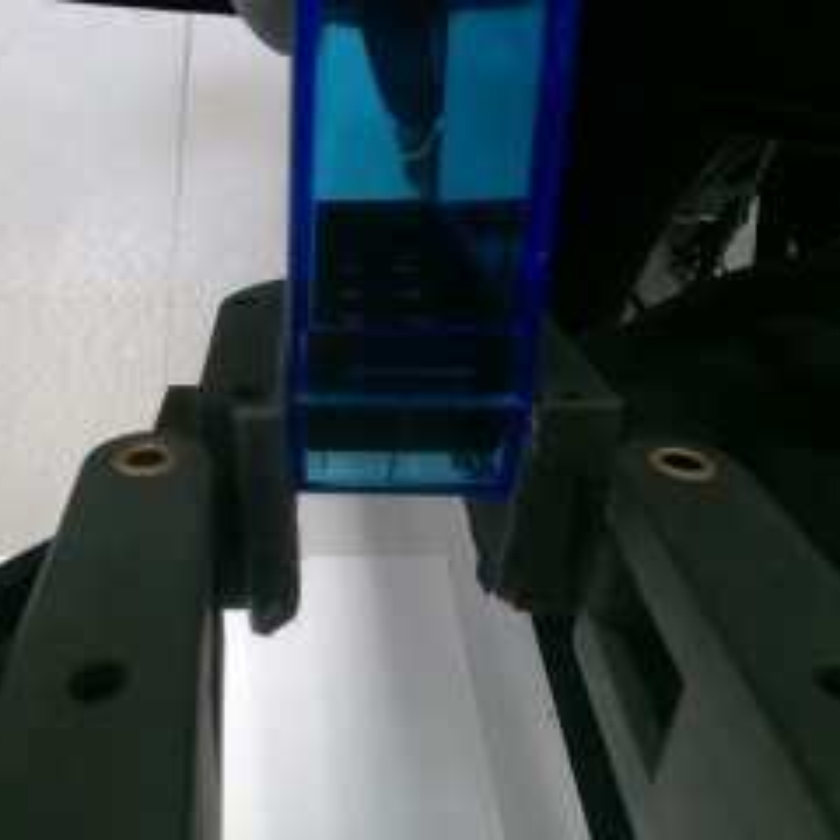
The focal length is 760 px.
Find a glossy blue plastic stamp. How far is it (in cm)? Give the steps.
Pixel: (428, 78)
Endpoints: (293, 243), (549, 248)
Apparent size = √((549 - 293)² + (248 - 243)²) = 256 px
Real size ≈ 3.0 cm
Depth = focal length × real size / apparent size = 760 × 3.0 / 256 = 8.9 cm
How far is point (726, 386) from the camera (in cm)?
32.0
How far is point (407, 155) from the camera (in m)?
0.09
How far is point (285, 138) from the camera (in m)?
0.37
